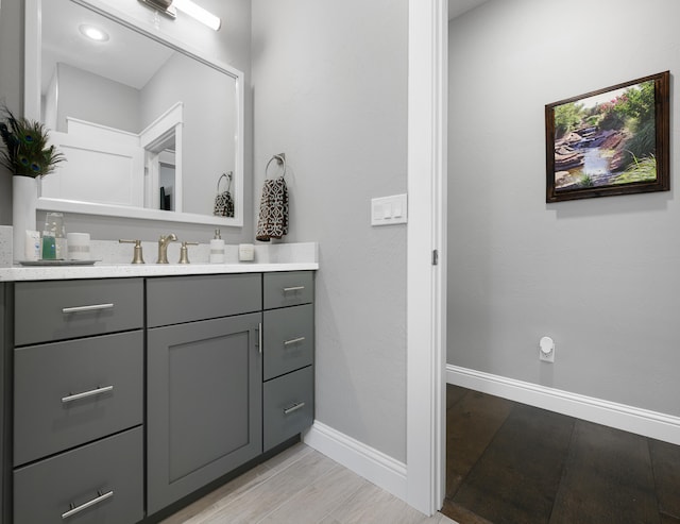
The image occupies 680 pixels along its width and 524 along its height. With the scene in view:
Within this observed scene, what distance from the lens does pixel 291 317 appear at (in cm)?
145

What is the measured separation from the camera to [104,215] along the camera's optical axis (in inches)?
54.1

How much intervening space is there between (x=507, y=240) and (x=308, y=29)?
1.66 metres

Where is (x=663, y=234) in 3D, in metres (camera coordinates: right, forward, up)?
(1.57, 1.59, 0.13)

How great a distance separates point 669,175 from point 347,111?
1.56m

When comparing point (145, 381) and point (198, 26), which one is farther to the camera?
point (198, 26)

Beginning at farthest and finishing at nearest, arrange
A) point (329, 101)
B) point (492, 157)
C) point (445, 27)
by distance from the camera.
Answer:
point (492, 157), point (329, 101), point (445, 27)

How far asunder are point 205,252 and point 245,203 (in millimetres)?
379

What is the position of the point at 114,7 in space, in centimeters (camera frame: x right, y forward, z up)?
(-98, 142, 110)

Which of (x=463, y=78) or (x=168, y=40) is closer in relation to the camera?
(x=168, y=40)

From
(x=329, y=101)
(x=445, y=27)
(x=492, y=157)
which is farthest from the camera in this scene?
(x=492, y=157)

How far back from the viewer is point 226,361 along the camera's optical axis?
1209mm

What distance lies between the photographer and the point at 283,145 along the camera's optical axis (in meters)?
1.73

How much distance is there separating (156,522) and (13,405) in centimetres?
65

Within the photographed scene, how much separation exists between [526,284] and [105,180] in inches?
90.1

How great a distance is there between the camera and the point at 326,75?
4.97 ft

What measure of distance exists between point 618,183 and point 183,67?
7.55 feet

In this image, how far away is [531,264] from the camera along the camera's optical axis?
1.99 meters

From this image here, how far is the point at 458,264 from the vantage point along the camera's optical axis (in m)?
2.28

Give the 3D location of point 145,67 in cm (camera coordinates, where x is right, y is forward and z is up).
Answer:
(-90, 151, 90)

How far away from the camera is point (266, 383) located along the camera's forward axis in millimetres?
1335

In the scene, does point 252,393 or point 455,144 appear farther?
point 455,144

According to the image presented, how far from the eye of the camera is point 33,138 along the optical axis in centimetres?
114
